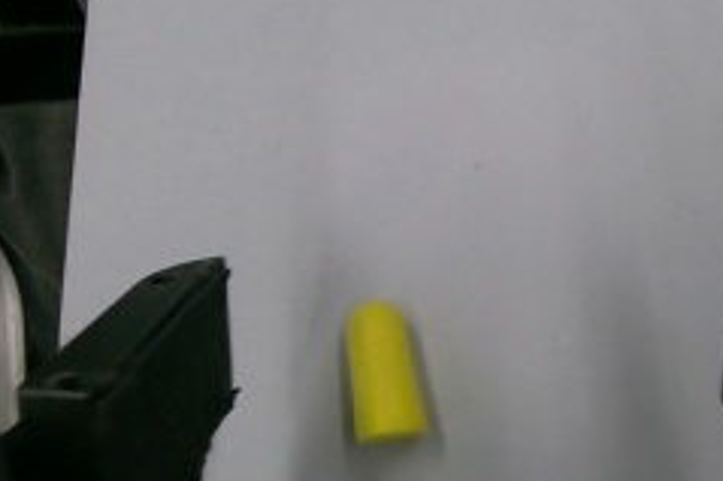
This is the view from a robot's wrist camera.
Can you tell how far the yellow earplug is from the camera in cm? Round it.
11
